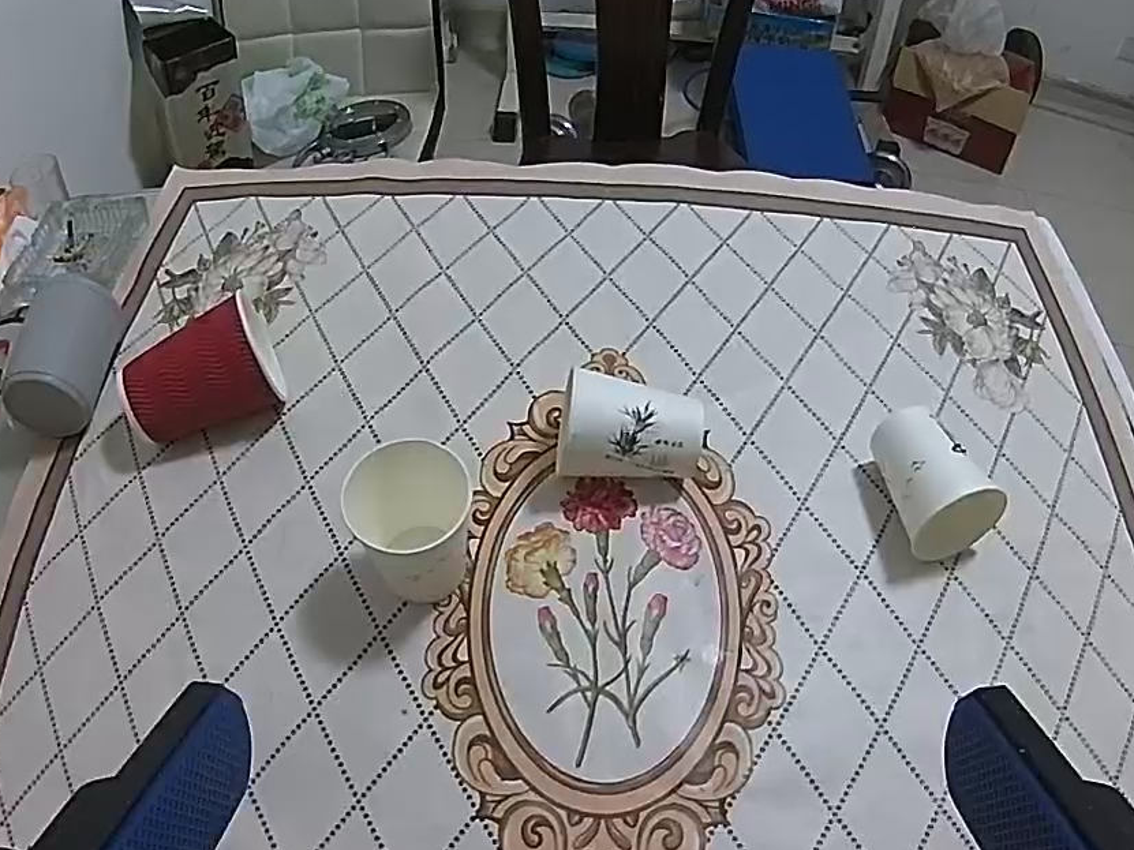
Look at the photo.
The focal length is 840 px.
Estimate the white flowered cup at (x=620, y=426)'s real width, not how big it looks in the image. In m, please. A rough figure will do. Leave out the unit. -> 0.06
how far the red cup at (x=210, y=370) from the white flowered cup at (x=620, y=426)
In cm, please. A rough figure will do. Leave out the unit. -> 29
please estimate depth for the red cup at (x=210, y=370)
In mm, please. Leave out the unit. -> 541
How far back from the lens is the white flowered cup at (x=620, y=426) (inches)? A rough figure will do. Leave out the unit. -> 21
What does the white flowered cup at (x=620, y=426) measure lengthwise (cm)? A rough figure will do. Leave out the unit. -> 9
